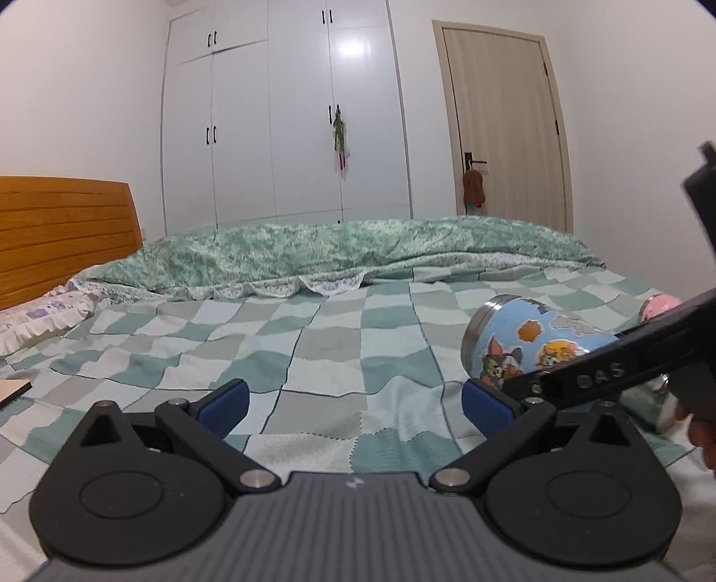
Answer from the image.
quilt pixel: (340, 331)
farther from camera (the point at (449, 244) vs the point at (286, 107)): the point at (286, 107)
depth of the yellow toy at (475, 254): no yellow toy in view
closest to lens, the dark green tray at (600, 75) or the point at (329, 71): not in frame
